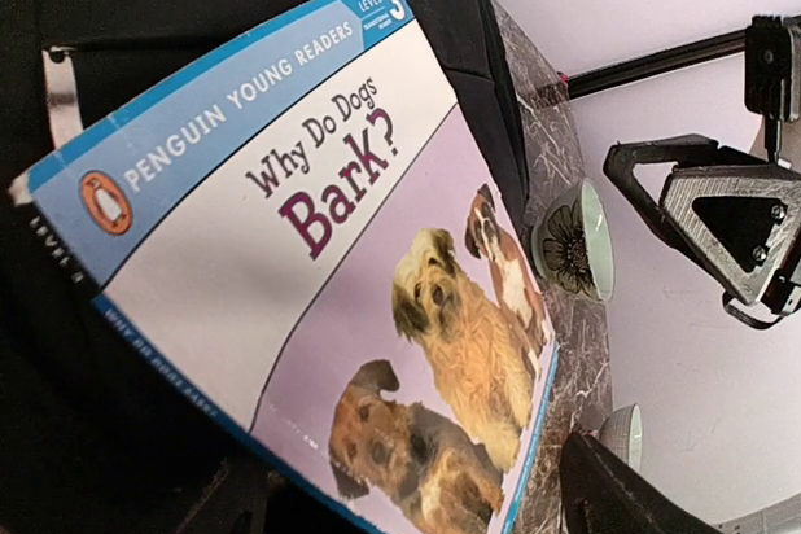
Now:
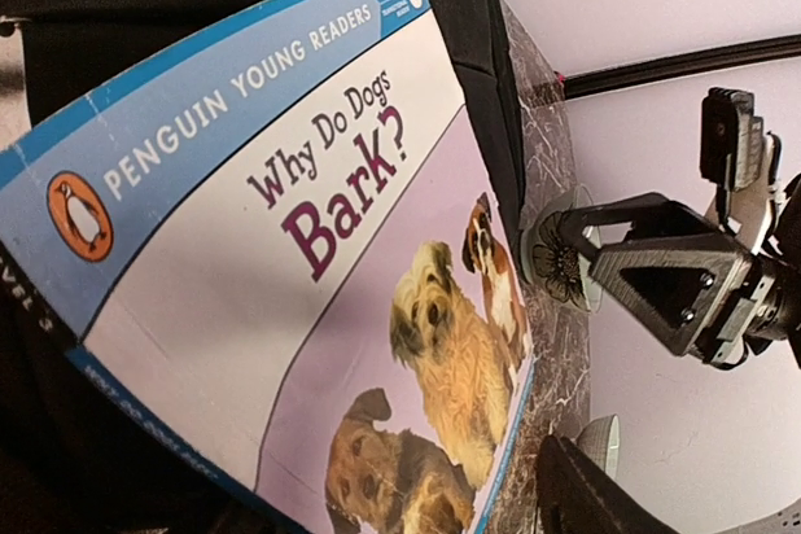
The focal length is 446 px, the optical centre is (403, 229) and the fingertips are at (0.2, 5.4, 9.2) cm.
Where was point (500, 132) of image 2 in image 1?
[500, 130]
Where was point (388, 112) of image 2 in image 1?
[376, 113]
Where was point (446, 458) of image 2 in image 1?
[465, 435]
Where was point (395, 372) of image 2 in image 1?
[401, 347]
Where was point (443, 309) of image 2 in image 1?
[449, 291]
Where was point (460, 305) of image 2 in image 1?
[467, 288]
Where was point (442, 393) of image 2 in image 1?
[454, 371]
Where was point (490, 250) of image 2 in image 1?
[496, 238]
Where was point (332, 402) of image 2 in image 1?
[335, 368]
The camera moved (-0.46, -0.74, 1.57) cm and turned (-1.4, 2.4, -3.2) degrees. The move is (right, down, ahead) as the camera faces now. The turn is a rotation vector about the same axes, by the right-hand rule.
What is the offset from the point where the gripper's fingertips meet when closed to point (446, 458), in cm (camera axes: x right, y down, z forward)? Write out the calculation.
Match in image 1: (465, 435)
Lens distortion: too large to triangulate
Estimated depth ≈ 13.7 cm
Right of the camera ≈ 1.5 cm
Down from the camera ≈ 7.7 cm
From the fingertips = (right, down, depth) − fingertips = (1.5, 7.7, 13.7) − (0.2, 5.4, 9.2) = (1.3, 2.3, 4.5) cm
Would the fingertips close on that exact spot? no
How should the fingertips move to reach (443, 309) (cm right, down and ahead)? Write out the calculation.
Match in image 1: (449, 291)
Lens distortion: small
With the camera's turn undone = (449, 291) rotated by (1.4, -2.4, 3.2) degrees = (427, 282)
Disparity in y = 282 − 309 = -27 px
Pixels from centre = 282 − 229 = 53 px
Depth = (focal length × move down − pixels from centre × move ahead) / disparity = (446 × (-0.74) − 53 × 1.57) / (-27) = (-330.04 − 83.21) / (-27) = -413.25 / (-27) = 15.3 cm
Right of the camera = (x − centre x) × depth / focal length = (443 − 403) × 15.3 / 446 = 1.4 cm
Down from the camera = (y − centre y) × depth / focal length = (309 − 229) × 15.3 / 446 = 2.7 cm
From the fingertips = (right, down, depth) − fingertips = (1.4, 2.7, 15.3) − (0.2, 5.4, 9.2) = (1.2, -2.7, 6.1) cm
Would the fingertips close on that exact spot? no
